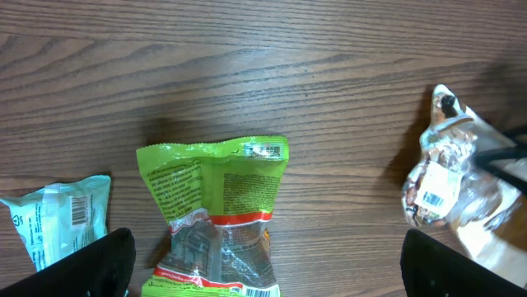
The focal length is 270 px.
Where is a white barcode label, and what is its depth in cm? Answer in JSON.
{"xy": [438, 193], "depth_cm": 28.1}
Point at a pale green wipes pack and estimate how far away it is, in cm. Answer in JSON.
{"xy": [59, 214], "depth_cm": 22.7}
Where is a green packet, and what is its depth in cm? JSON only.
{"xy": [212, 181], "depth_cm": 24.5}
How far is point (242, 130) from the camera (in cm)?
27.3
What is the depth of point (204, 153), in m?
0.250
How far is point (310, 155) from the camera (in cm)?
29.0
